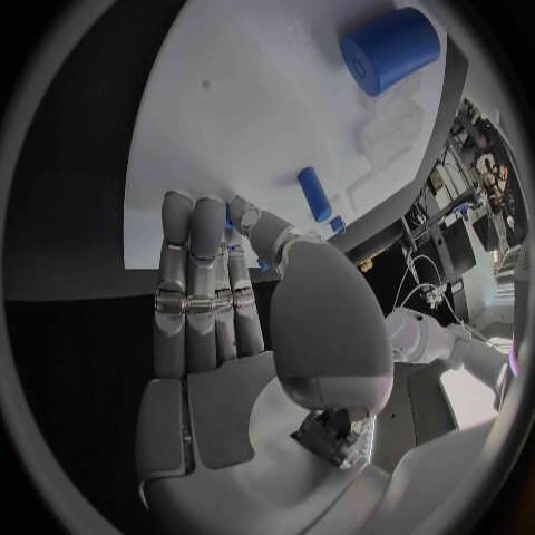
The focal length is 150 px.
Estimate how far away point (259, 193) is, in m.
0.13
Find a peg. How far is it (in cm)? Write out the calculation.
Position in the image: (314, 193)
Edges: (303, 170), (326, 220)
Size in pixels = √((326 − 303)² + (220 − 170)²) = 55 px
Physical size ≈ 4.0 cm
Depth = focal length × physical size / size in pixels = 150 × 4.0 / 55 = 10.9 cm
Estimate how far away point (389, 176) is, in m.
0.17
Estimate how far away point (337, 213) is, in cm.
23.1
